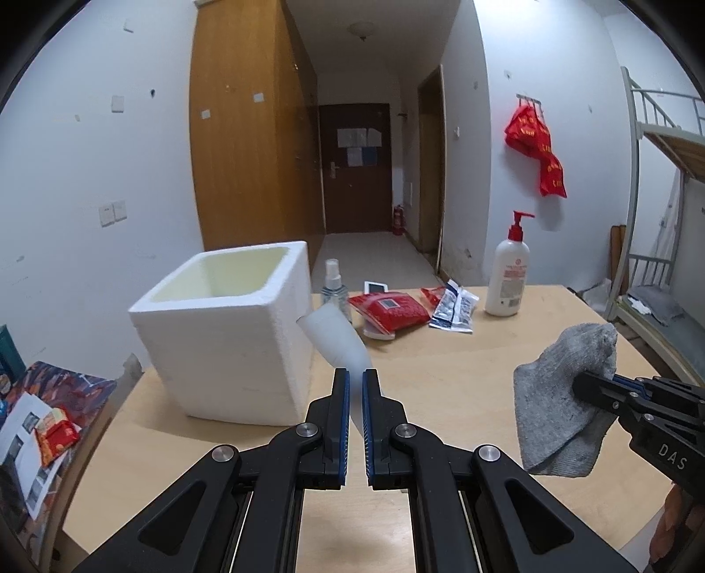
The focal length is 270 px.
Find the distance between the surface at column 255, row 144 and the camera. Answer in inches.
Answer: 52.2 in, roughly.
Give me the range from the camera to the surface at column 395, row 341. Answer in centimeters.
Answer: The surface at column 395, row 341 sits about 42.3 cm away.
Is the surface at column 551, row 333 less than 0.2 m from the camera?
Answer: no
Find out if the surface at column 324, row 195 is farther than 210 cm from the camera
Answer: yes
